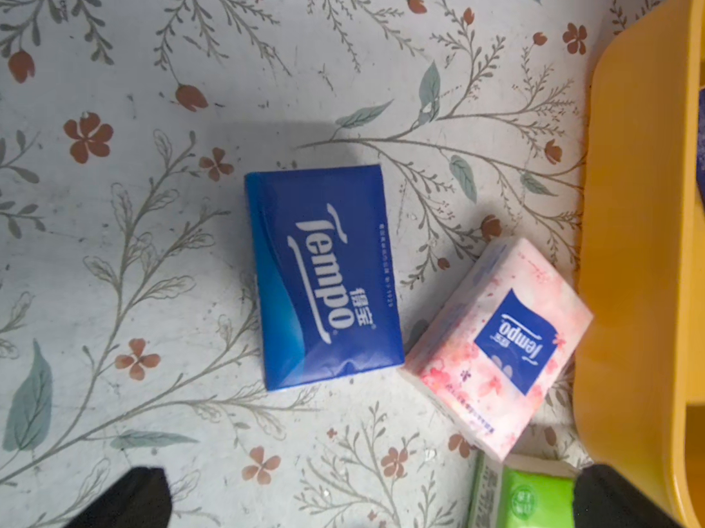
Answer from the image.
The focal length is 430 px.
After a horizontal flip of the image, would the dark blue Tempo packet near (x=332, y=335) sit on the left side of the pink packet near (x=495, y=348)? no
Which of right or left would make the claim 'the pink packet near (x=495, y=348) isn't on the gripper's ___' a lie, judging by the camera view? right
